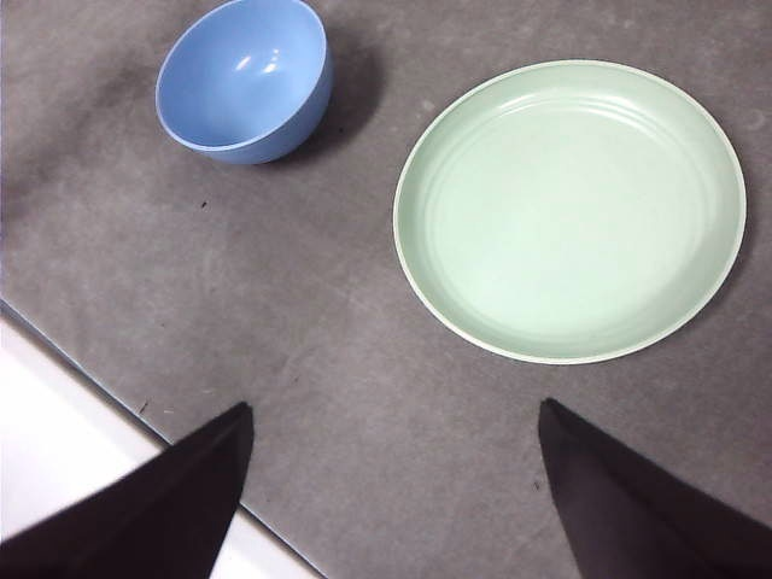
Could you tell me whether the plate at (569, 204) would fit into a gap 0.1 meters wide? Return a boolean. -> False
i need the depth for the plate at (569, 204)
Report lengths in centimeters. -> 35.0 centimeters.
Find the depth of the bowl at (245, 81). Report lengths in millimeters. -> 439 millimeters.
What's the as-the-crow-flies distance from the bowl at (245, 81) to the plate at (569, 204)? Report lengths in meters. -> 0.273 meters.
